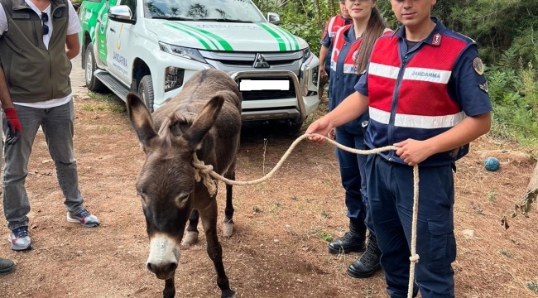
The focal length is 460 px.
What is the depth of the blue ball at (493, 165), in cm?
605.9
